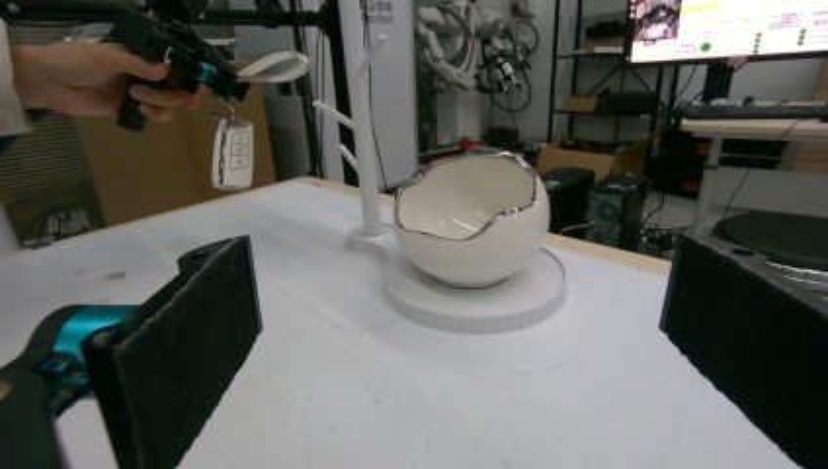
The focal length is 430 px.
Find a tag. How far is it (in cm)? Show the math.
Location: (233, 131)
Edges: (233, 118), (233, 188)
Apparent size = 188 - 118 = 70 px
Real size: about 6.5 cm
Distance from the camera = focal length * real size / apparent size = 430 * 6.5 / 70 = 39.9 cm
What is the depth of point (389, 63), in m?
2.354
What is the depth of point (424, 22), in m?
2.697
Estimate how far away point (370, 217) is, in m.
0.484
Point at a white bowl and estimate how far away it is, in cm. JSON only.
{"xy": [473, 202], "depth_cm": 41.2}
